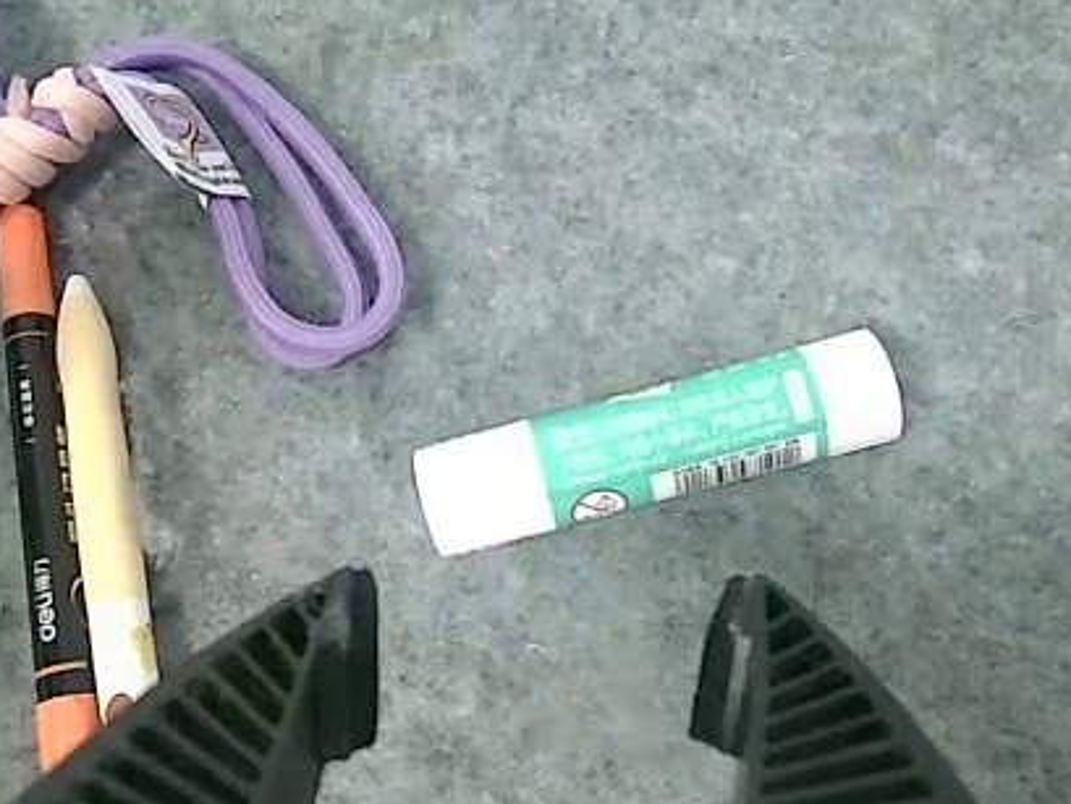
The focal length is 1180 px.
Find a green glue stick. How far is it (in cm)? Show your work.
Pixel: (663, 443)
Opposite edges: (423, 507), (896, 380)
Apparent size = sqrt((896 - 423)**2 + (507 - 380)**2) = 490 px
True size ~ 8.4 cm
Depth = focal length * true size / apparent size = 1180 * 8.4 / 490 = 20.2 cm
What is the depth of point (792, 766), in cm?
10.0
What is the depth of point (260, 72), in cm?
26.0
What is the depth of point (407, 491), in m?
0.222
